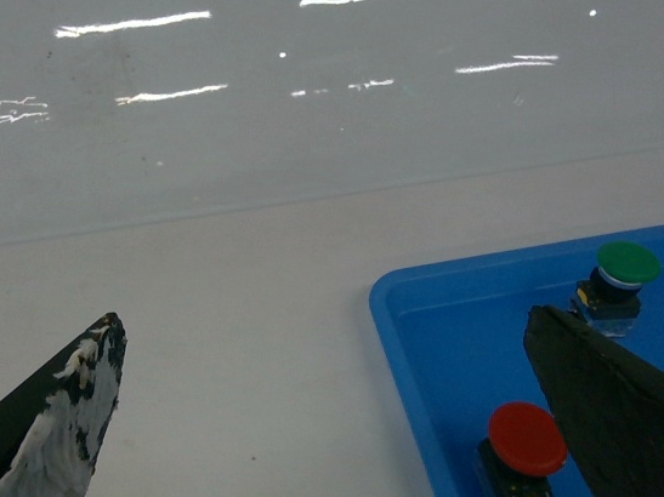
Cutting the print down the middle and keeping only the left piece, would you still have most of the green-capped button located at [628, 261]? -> No.
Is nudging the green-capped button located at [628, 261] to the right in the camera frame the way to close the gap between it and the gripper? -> No.
